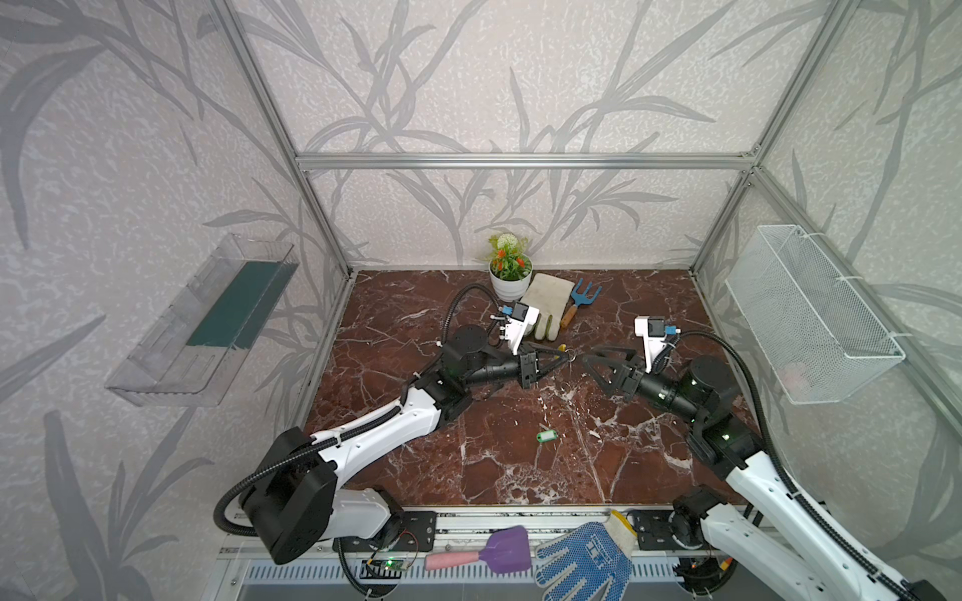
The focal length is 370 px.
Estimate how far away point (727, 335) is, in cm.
112.6
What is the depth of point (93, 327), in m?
0.515
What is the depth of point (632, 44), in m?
0.793
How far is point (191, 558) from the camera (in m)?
0.668
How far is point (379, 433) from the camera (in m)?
0.491
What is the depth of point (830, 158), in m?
0.781
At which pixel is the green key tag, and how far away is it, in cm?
(544, 436), 87.9 cm
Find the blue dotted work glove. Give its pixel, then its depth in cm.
(603, 551), 72.4 cm
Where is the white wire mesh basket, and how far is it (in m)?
(810, 346), 0.797 m
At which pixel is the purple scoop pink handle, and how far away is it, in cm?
(508, 550), 72.6 cm
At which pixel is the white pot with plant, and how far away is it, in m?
(511, 266), 1.028 m
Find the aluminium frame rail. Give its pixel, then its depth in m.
(304, 160), 0.959 m
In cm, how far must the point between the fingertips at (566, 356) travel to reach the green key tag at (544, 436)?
29.1
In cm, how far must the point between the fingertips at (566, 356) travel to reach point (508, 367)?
11.9
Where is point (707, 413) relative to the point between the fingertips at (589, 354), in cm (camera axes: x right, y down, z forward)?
14.0, 6.7, -14.1
